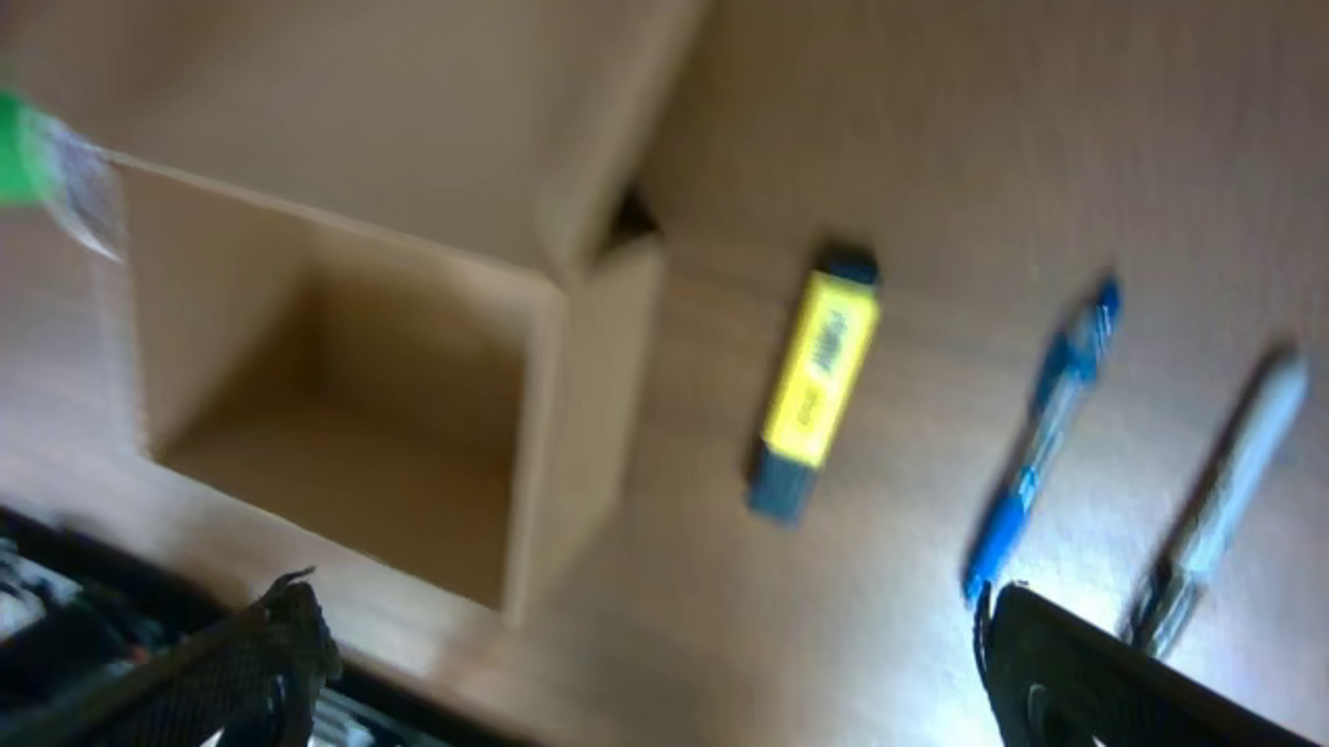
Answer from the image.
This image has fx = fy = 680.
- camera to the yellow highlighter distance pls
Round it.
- 0.26 m
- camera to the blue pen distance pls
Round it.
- 0.25 m
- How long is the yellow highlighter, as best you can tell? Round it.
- 0.12 m
